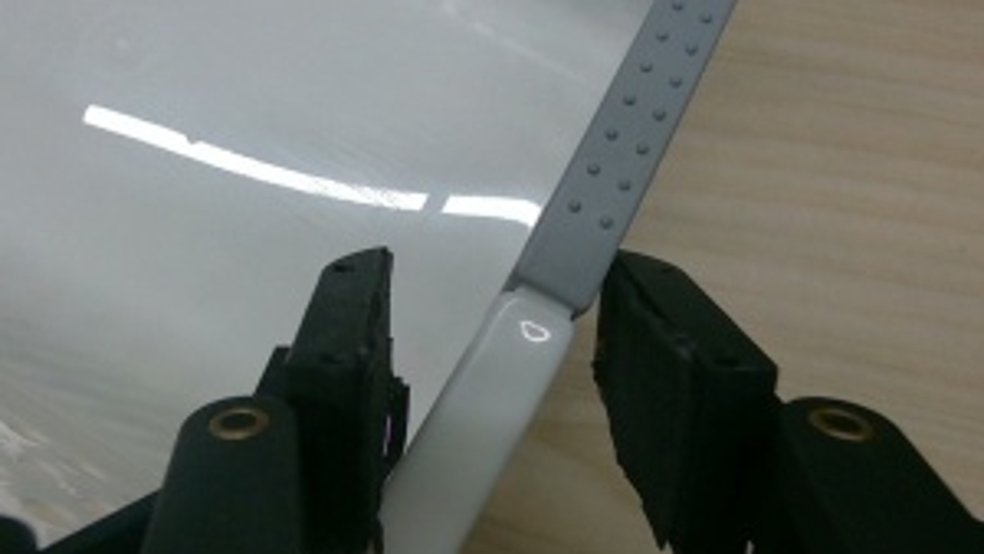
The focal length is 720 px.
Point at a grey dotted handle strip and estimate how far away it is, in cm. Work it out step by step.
Position in the image: (657, 80)
Edge pixels: (618, 72), (686, 104)
Apparent size = √((686 − 618)² + (104 − 72)²) = 75 px
Actual size ≈ 1.1 cm
Depth = focal length × actual size ÷ apparent size = 720 × 1.1 ÷ 75 = 10.6 cm
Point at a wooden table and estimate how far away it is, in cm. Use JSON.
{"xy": [923, 162], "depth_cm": 18.0}
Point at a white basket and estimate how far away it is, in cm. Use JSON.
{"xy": [145, 113], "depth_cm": 19.6}
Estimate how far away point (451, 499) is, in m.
0.09
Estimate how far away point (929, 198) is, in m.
0.18
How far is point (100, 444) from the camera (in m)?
0.17
